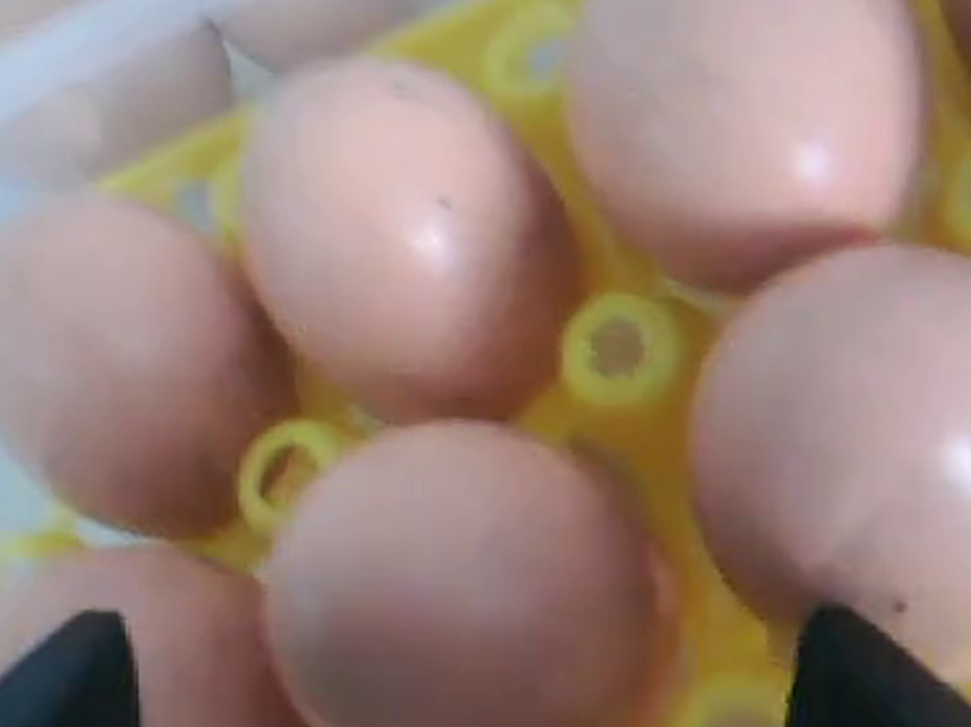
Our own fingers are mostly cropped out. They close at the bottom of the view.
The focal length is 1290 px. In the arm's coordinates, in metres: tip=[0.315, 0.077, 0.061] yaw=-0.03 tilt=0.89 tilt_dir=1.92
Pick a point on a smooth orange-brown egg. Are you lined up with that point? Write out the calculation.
Smooth orange-brown egg: pixel (461, 610)
Going straight down, the gripper lands at: (496, 715)
Gap right in the image ≈ -0.002 m
Gap up in the image ≈ 0.010 m
Image right, in the arm's axes = (cos(yaw), sin(yaw)) = (cos(-0.03), sin(-0.03)) = (1.000, -0.030)
Image up, in the arm's axes = (-sin(yaw), cos(yaw)) = (0.030, 1.000)
Move = gap right · image right + gap up · image up = -0.002 · (1.000, -0.030) + 0.010 · (0.030, 1.000) = (-0.002, 0.010) m
Target = tip + move = (0.315, 0.077) + (-0.002, 0.010) = (0.313, 0.087) m
Distance to move = √((-0.002)² + 0.010²) = 0.010 m
Lined up (within 0.02 m)? 0.010 < 0.02, so yes
